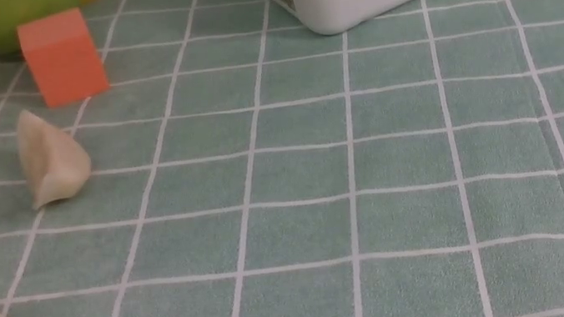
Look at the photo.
distance the surface at (x=308, y=37) to the surface at (x=395, y=175) (meters)	0.143
distance the surface at (x=373, y=192) to the surface at (x=100, y=105) (meters)	0.180
distance the surface at (x=187, y=103) to the surface at (x=1, y=57) (meters)	0.149
the surface at (x=559, y=306) observed depth (meters)	0.272
the surface at (x=395, y=175) camera range (meters)	0.349
nearer to lens (the surface at (x=373, y=192) / the surface at (x=187, y=103))	surface at (x=373, y=192)
the surface at (x=100, y=105) z-depth (meters)	0.444
